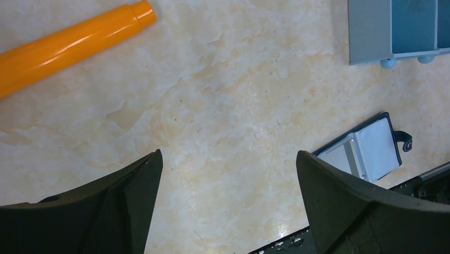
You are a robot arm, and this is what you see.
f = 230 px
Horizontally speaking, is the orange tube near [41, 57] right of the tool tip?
no
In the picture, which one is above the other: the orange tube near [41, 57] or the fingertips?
the orange tube near [41, 57]
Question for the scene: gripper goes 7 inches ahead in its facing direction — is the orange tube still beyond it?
no
